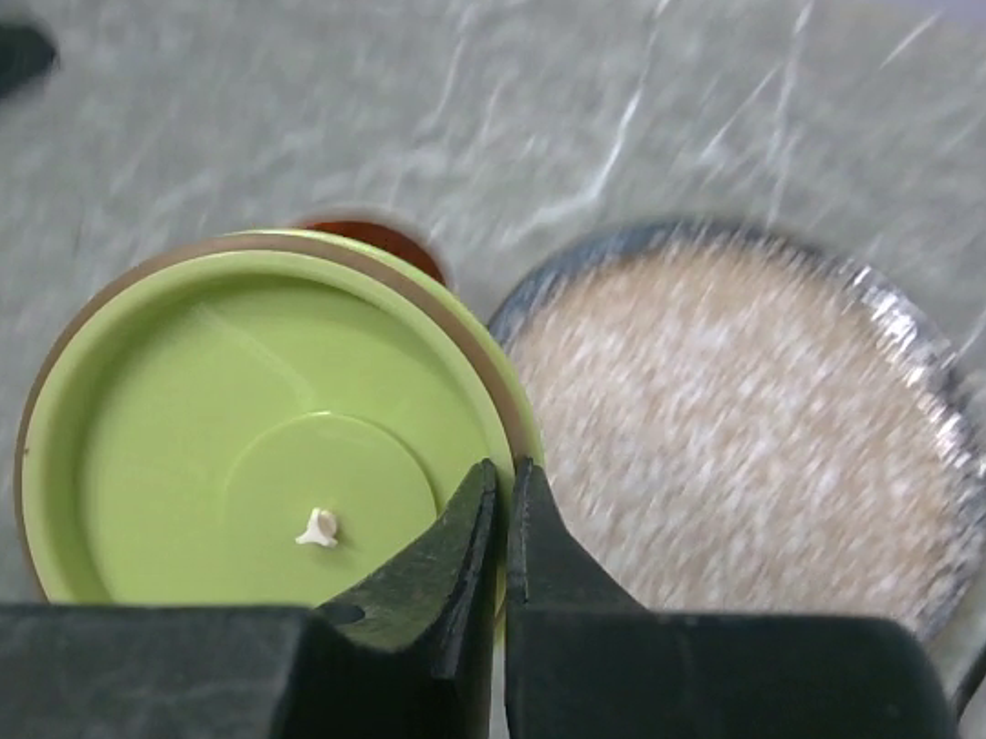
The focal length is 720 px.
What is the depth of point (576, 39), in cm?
50.8
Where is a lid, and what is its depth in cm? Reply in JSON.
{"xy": [272, 402], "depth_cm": 15.6}
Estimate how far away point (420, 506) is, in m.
0.15
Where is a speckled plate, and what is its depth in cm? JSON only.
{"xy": [910, 342], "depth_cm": 39.4}
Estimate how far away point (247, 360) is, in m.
0.16
